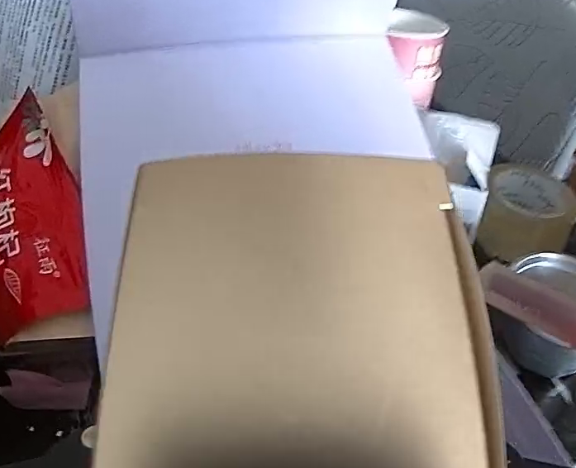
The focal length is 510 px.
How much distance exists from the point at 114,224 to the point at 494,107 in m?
0.554

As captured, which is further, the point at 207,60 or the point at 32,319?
the point at 207,60

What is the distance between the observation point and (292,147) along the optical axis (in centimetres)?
30.7

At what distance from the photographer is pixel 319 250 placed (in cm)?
8.7

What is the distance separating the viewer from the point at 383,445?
0.066 m

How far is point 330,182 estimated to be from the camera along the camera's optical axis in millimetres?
97

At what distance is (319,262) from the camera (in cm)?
8.5

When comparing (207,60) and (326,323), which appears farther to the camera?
(207,60)

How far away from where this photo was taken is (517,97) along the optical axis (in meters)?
0.599

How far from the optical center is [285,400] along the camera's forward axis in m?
0.070

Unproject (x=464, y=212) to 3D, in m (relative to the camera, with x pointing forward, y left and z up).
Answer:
(0.408, -0.149, 0.017)

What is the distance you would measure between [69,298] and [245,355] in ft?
0.712

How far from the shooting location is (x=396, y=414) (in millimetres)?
69

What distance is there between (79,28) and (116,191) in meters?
0.112

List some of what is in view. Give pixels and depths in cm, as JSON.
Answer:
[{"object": "gold flat box", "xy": [296, 377], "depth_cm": 7.3}, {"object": "open lilac box", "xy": [246, 96], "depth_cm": 31.4}]

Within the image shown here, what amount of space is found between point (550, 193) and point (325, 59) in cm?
27.2

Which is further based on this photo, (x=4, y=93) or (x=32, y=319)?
(x=4, y=93)

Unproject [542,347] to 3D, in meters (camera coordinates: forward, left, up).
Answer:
(0.305, -0.171, -0.078)
